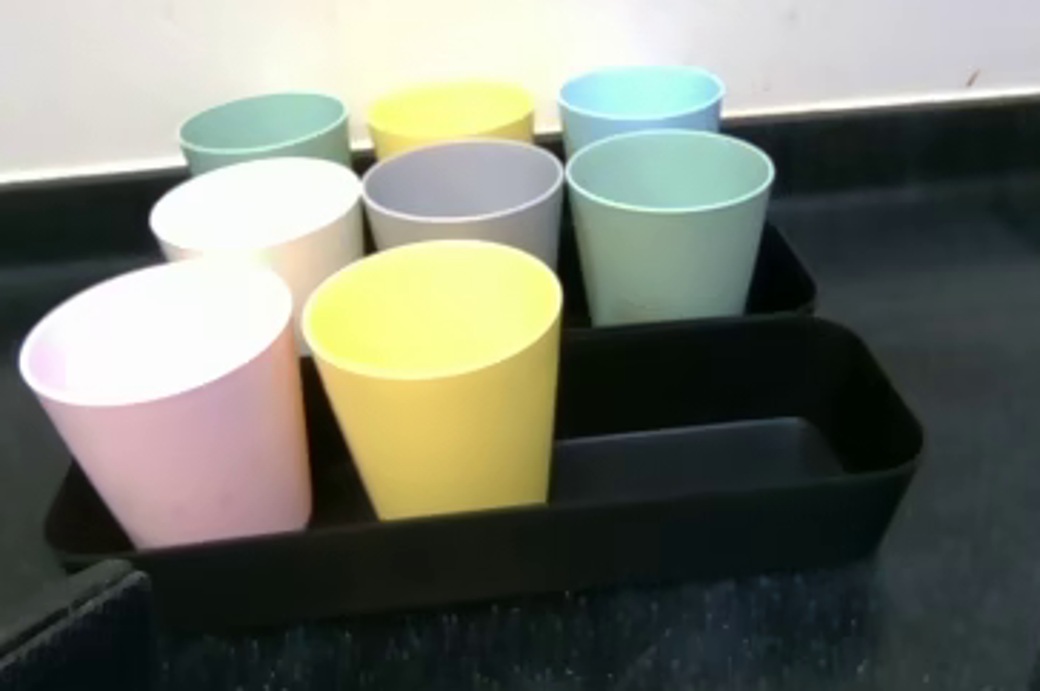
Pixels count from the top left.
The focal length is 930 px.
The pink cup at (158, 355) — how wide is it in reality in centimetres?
6.9 centimeters, roughly.
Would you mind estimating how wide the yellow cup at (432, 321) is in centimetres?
Something like 6.6 centimeters.
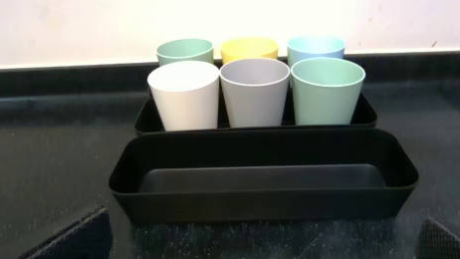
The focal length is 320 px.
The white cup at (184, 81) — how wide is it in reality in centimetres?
7.0 centimeters, roughly.
